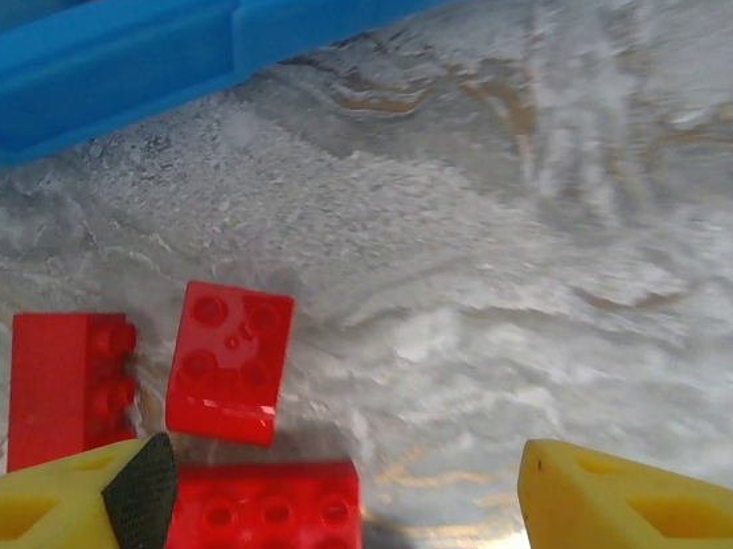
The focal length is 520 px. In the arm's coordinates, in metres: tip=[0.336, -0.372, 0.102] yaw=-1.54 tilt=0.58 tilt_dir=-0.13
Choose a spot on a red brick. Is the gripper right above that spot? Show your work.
Red brick: at (265, 528)
Spot straight below the gripper: (317, 410)
Gap right in the image ≈ -0.016 m
Gap up in the image ≈ -0.030 m
Image right, in the arm's axes = (cos(yaw), sin(yaw)) = (cos(-1.54), sin(-1.54)) = (0.031, -1.000)
Image up, in the arm's axes = (-sin(yaw), cos(yaw)) = (1.000, 0.031)
Move = gap right × image right + gap up × image up = -0.016 × (0.031, -1.000) + (-0.030) × (1.000, 0.031) = (-0.030, 0.015) m
New position = tip + move = (0.336, -0.372) + (-0.030, 0.015) = (0.306, -0.357) m
Length of the move = √((-0.030)² + 0.015²) = 0.034 m
Lined up (within 0.02 m)? 0.034 ≥ 0.02, so no
